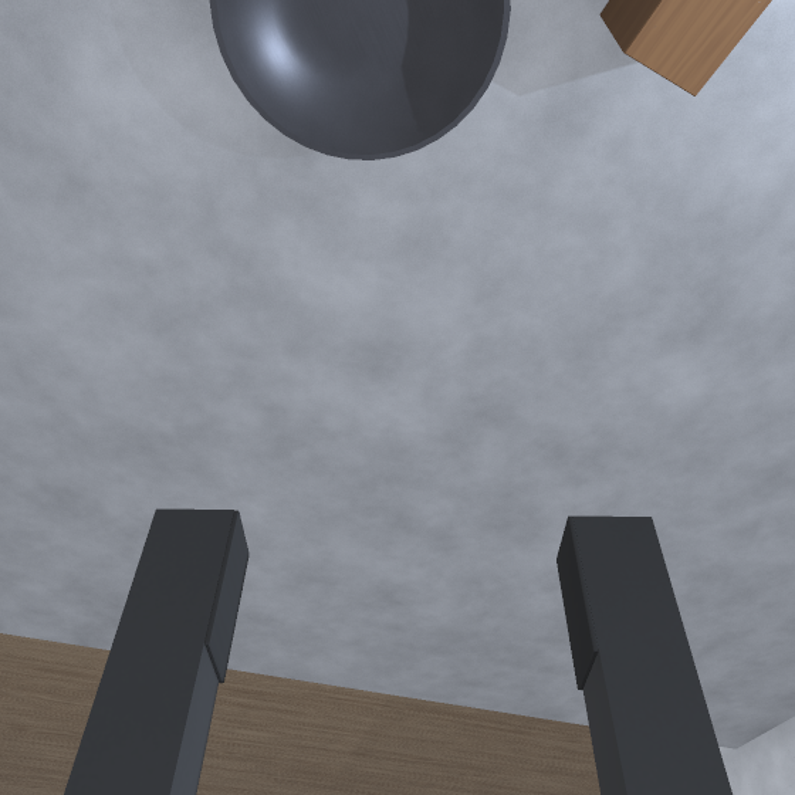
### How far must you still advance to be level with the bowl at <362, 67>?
303 mm

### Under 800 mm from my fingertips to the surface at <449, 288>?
yes

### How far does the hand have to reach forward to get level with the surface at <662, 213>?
310 mm

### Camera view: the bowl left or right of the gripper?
left

